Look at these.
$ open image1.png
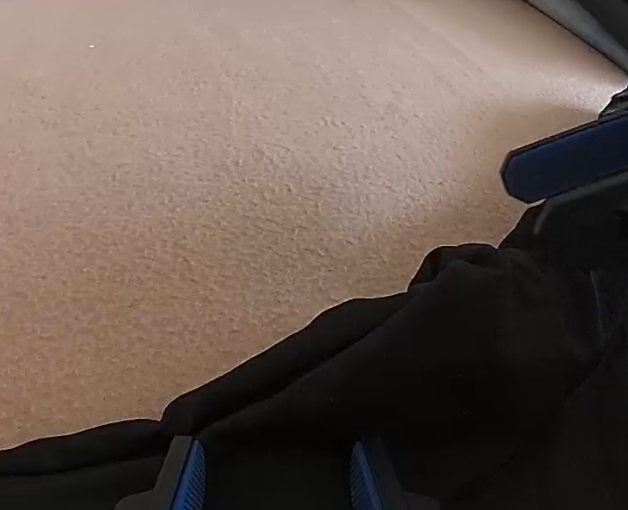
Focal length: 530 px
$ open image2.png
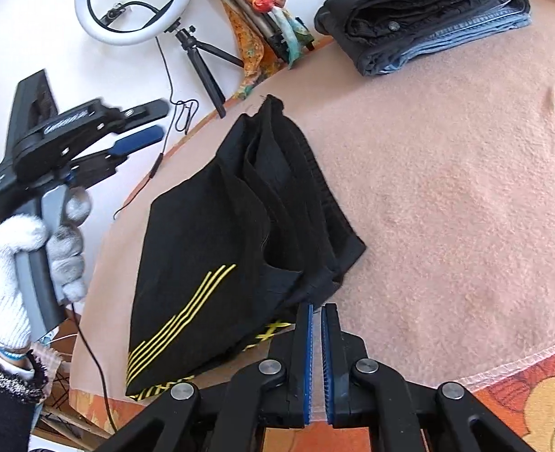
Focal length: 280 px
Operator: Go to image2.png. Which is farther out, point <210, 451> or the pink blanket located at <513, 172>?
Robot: The pink blanket located at <513, 172>
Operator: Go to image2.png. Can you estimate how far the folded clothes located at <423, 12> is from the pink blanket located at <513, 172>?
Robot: 17.1 cm
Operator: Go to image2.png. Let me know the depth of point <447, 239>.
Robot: 12.6 cm
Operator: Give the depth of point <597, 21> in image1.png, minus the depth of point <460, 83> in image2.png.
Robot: 20.6 cm
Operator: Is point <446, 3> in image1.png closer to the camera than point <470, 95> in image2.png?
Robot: No
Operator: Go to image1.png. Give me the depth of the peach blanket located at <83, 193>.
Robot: 18.6 cm
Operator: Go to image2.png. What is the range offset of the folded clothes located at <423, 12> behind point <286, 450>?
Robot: 5.3 cm
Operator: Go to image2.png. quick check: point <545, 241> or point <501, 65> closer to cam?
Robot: Point <545, 241>
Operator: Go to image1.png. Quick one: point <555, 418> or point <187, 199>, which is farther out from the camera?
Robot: Point <187, 199>
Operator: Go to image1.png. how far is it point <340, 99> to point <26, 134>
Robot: 14.7 cm
